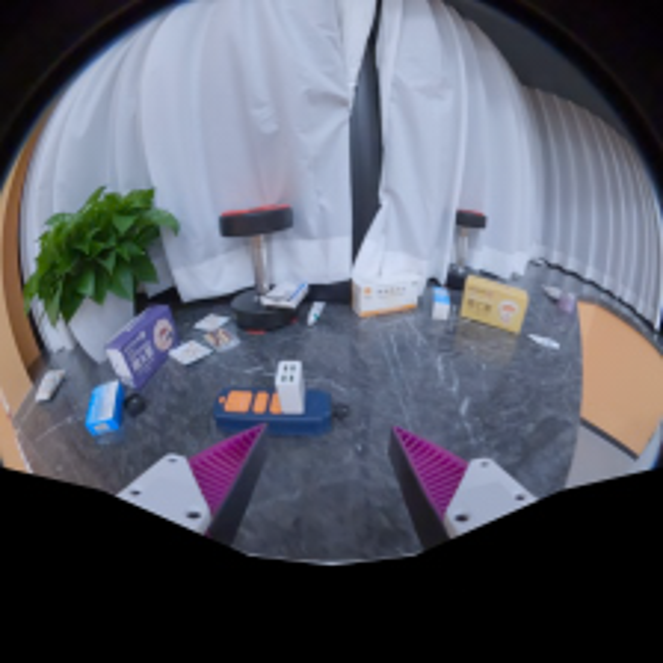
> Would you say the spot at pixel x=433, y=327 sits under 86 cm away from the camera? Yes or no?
yes
